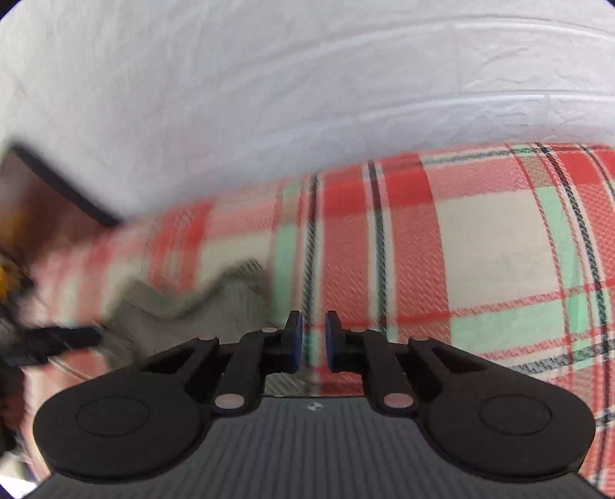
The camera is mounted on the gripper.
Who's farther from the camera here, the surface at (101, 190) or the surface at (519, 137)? surface at (101, 190)
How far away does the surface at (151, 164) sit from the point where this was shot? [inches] 10.7
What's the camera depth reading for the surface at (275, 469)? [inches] 1.5
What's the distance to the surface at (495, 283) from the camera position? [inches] 5.8
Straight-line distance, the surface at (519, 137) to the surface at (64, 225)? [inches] 24.4
